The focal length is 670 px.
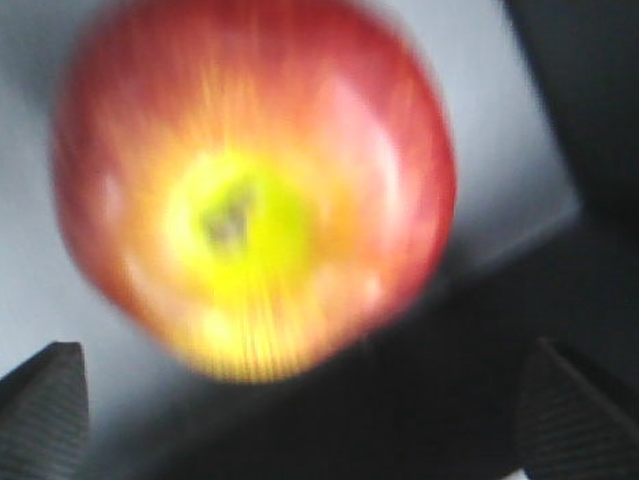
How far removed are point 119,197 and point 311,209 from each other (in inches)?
1.31

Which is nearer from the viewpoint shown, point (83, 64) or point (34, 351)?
point (83, 64)

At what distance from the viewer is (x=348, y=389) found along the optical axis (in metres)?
0.219

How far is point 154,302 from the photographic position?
0.123 meters

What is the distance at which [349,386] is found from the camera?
0.720 ft

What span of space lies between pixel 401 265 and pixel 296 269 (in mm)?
21

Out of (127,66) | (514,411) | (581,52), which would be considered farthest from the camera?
(514,411)

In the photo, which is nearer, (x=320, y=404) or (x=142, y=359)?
(x=142, y=359)

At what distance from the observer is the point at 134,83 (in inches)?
4.34

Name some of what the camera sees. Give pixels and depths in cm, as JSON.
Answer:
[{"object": "blurry red-and-yellow apple", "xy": [254, 190], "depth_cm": 11.8}]

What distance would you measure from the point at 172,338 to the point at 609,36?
0.117 metres

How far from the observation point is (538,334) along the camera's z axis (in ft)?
0.675

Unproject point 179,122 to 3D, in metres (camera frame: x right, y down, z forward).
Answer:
(-0.023, -0.019, 0.110)

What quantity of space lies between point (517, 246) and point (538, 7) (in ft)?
0.225

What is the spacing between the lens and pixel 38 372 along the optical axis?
0.333ft

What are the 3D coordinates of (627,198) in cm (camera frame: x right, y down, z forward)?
(8.5, -1.2, 19.2)

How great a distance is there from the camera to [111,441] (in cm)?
20.4

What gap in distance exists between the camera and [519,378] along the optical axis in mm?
198
